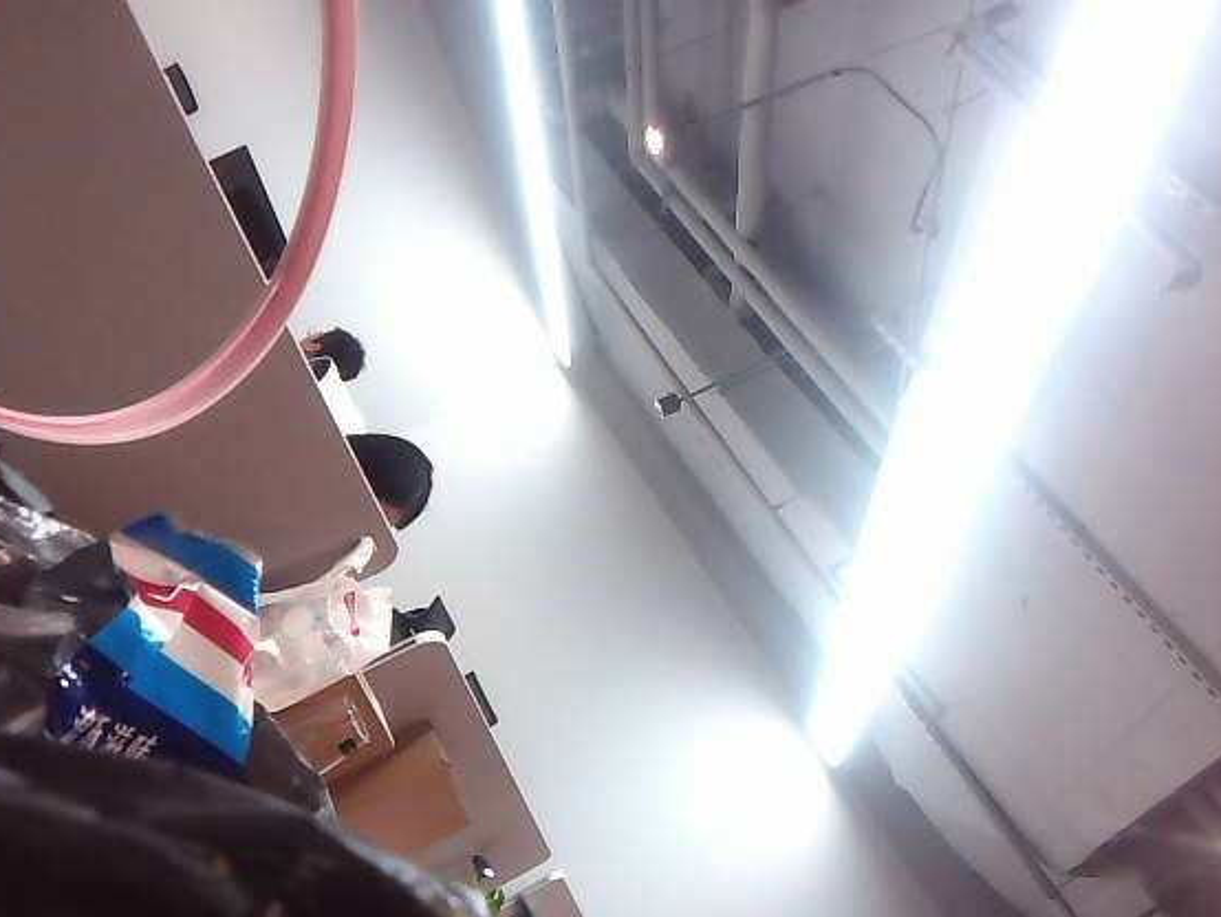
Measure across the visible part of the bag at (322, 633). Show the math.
Physical size ≈ 11.1 cm
Endpoints: (296, 587), (346, 676)
Size in pixels = √((346 − 296)² + (676 − 587)²) = 102 px
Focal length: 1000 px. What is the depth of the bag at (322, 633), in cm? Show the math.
Distance = focal length × physical size / size in pixels = 1000 × 11.1 / 102 = 108.8 cm
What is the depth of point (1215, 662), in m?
2.639
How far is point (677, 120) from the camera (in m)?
5.287
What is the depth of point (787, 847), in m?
4.864
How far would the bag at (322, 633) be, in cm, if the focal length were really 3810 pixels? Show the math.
Distance = focal length × physical size / size in pixels = 3810 × 11.1 / 102 = 414.6 cm
